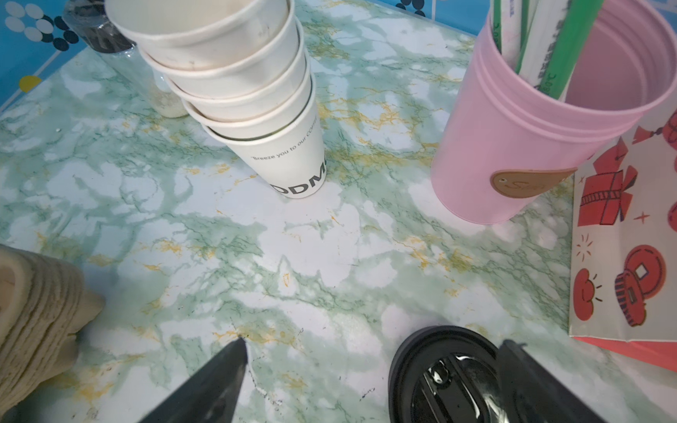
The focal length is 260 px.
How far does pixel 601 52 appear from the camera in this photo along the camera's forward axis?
0.501 feet

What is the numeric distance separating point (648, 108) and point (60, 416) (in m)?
0.451

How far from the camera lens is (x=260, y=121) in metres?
0.167

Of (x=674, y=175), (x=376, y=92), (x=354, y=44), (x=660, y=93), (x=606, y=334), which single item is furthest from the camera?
(x=354, y=44)

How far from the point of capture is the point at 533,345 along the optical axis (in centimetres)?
20.9

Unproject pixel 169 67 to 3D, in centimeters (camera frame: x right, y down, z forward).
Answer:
(-8.5, -6.9, 14.3)

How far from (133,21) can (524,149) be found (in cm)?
22.0

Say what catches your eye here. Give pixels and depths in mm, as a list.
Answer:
- black lid (445, 386): 162 mm

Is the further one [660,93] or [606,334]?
[606,334]

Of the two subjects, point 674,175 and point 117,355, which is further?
point 117,355

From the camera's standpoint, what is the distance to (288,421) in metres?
0.221

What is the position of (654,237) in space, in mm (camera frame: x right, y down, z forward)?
(209, 16, 146)

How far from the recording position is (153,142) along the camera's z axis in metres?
0.344

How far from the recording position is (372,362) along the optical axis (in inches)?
8.86

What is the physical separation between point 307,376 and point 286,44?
0.233 metres

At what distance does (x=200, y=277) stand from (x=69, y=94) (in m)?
0.323

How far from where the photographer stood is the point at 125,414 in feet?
0.798

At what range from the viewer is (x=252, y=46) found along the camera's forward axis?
0.138m
